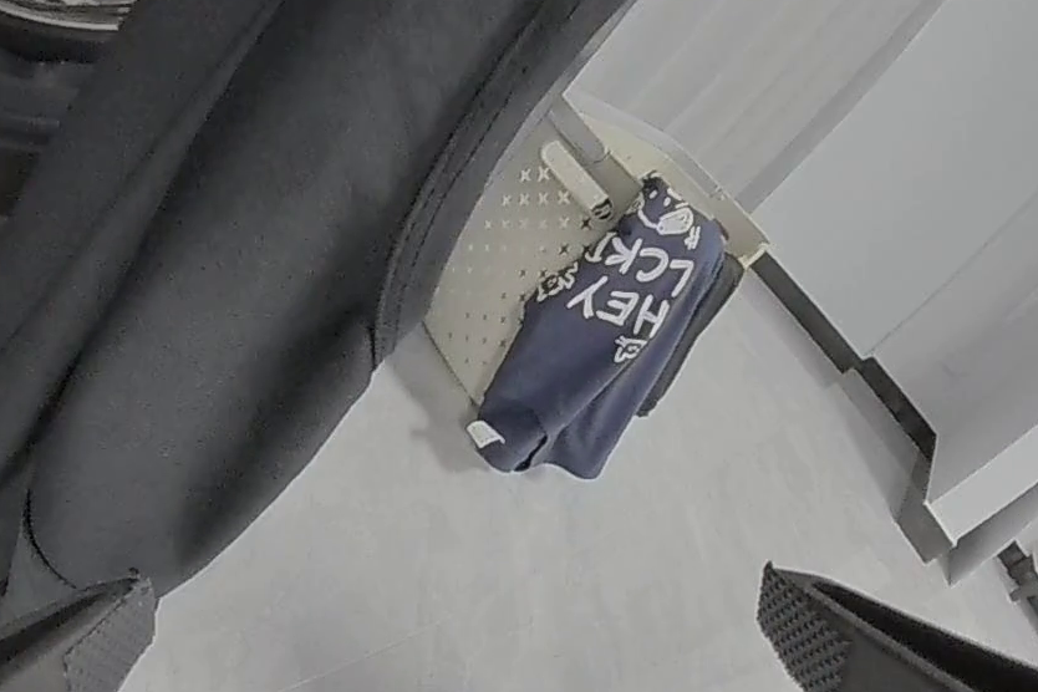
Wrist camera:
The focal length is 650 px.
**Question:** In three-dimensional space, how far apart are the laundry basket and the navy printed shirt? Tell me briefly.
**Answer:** They're about 7.0 inches apart.

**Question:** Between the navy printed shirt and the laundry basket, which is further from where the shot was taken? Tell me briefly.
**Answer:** The laundry basket, by depth.

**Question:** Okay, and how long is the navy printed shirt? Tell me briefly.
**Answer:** I'd guess 13.0 inches.

